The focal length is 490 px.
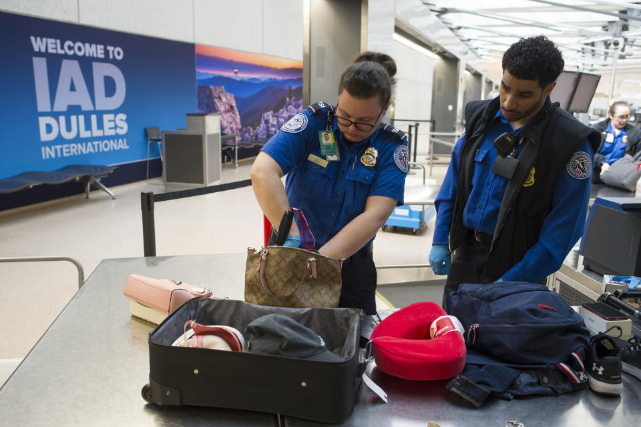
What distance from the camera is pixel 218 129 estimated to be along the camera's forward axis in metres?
8.95

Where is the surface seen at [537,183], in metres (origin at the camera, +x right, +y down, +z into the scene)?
(0.75, -0.10, 1.68)

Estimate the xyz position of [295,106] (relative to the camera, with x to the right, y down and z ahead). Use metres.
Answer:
(-0.75, -3.22, 14.61)

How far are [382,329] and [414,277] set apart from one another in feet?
10.9

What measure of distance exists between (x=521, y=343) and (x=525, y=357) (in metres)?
0.04

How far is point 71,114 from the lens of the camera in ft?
23.5

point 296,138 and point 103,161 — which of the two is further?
point 103,161

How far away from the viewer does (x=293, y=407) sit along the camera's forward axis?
1.04m

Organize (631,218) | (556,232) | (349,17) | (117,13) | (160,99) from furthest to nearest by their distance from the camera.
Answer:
(160,99) → (117,13) → (349,17) → (631,218) → (556,232)

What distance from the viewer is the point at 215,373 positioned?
105cm

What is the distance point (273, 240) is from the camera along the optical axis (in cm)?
163

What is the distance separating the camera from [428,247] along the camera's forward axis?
548 centimetres

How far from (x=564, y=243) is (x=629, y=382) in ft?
1.70

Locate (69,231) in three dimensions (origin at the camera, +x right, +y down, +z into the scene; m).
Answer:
(-2.89, 0.21, 5.61)

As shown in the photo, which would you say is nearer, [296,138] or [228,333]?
[228,333]

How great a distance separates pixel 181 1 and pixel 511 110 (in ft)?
29.0

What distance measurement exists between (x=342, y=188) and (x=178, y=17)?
8737 millimetres

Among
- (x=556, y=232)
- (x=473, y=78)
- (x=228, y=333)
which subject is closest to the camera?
(x=228, y=333)

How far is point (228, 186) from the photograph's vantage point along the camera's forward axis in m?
2.83

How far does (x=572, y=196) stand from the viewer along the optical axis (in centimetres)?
165

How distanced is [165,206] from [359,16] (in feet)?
13.4

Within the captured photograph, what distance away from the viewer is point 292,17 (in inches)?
525

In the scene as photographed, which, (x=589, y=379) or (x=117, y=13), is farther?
(x=117, y=13)
